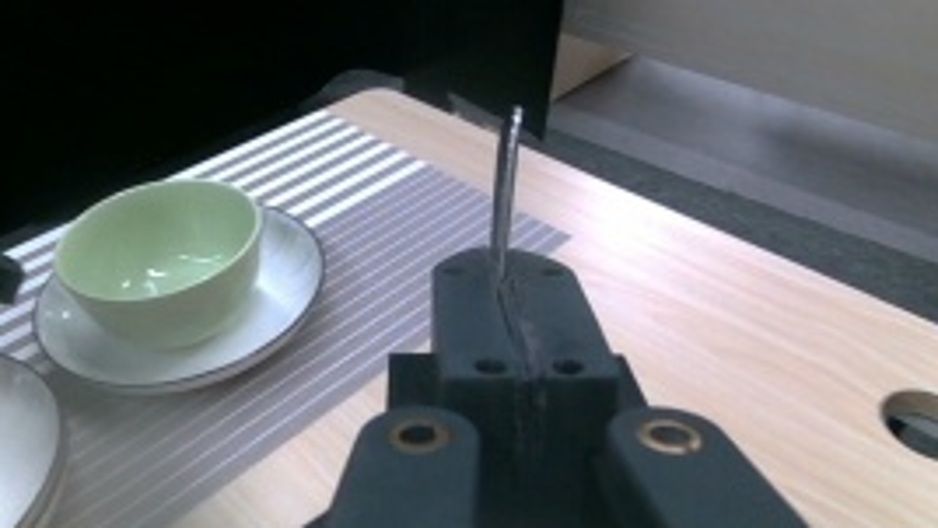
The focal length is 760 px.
Input: Which side should I shove the small white plate near (134,368) from, right or left, so it slides out of the frame across the more distant side edge?
Output: Left
Input: Which side of centre would the bowl near (159,246) appear on in a copy of this photo wrongly mirrored left-to-right once, left or right?
Output: Right
Input: Would the centre of the photo get closer to the small white plate near (134,368) if the small white plate near (134,368) were nudged slightly leftward?
Output: No
